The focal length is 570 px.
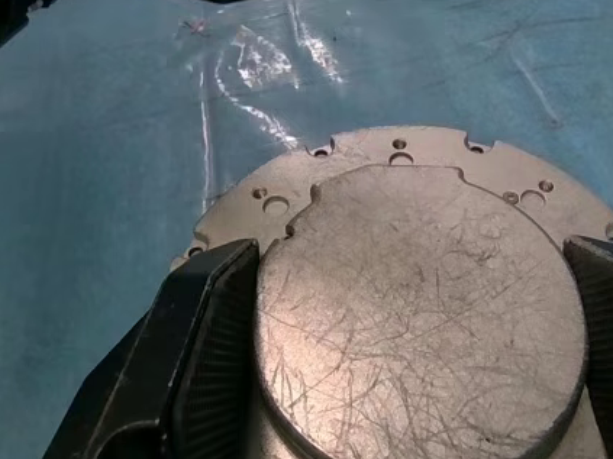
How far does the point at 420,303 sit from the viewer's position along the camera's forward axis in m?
0.089

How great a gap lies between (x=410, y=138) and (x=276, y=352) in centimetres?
5.6

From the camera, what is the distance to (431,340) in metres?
0.085

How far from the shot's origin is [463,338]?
85 millimetres

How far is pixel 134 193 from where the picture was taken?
167 mm

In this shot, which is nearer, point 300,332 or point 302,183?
point 300,332

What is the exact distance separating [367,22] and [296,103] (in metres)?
0.042

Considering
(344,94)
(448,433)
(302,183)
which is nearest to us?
(448,433)

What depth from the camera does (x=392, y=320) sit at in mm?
87

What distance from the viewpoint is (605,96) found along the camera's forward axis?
16.2cm

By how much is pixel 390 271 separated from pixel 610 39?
13.4 centimetres

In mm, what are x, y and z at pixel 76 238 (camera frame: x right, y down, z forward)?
(-63, 2, 161)

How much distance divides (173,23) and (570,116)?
0.450 ft

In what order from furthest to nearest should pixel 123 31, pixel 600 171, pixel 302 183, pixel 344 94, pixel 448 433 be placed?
pixel 123 31 → pixel 344 94 → pixel 600 171 → pixel 302 183 → pixel 448 433

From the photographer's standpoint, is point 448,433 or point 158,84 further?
point 158,84

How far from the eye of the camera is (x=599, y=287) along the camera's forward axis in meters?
0.085

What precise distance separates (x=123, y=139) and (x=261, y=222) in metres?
0.091

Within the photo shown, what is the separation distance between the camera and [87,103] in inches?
7.42

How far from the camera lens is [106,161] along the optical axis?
0.175 m

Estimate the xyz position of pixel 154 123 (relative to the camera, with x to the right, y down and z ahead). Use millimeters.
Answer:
(-47, -33, 180)

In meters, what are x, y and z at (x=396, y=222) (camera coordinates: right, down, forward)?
(0.016, -0.001, 0.099)

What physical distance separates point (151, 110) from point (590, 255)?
0.140m

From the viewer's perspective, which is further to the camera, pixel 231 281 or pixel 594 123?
pixel 594 123
